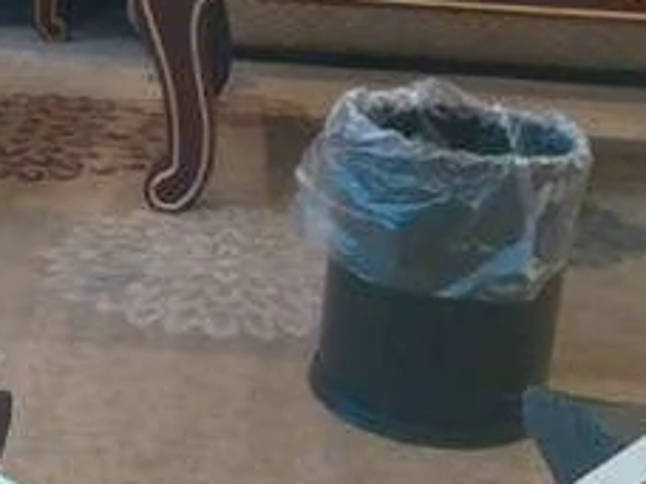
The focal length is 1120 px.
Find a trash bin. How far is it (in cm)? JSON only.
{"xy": [440, 196], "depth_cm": 92.6}
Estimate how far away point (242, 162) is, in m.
1.860
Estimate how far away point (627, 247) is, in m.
1.548
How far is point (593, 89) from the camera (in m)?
2.664
